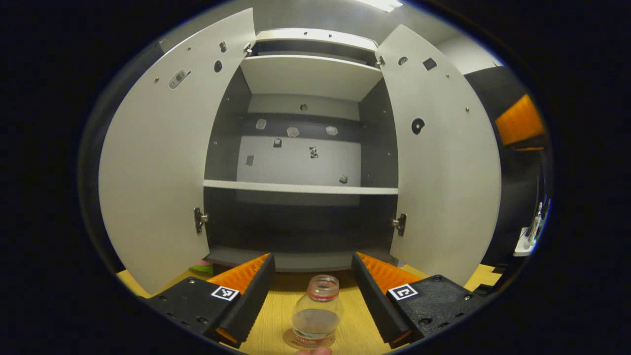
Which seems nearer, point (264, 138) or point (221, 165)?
point (221, 165)

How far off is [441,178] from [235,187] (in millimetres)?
401

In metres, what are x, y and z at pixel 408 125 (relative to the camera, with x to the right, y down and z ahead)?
(0.225, -0.146, 0.310)

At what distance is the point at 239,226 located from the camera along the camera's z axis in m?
0.51

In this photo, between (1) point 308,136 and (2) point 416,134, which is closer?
(2) point 416,134

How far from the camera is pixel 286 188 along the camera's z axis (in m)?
0.30

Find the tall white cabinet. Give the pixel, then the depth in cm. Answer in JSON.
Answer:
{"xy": [301, 187], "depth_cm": 30.6}

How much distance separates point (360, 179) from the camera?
61.8 centimetres

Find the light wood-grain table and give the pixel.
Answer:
(361, 330)

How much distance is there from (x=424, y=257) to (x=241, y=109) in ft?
2.45

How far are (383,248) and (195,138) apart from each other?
550mm

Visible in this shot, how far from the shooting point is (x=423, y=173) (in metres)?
0.27

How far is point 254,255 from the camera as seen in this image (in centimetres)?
33.5

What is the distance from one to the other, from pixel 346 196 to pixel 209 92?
0.57 m

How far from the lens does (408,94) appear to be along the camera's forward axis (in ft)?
0.94

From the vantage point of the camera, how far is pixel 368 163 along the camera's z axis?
55.5cm

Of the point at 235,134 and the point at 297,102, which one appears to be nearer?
the point at 235,134

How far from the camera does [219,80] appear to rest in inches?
9.58

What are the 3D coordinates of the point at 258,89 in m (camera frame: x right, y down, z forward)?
(-0.240, -0.434, 0.538)
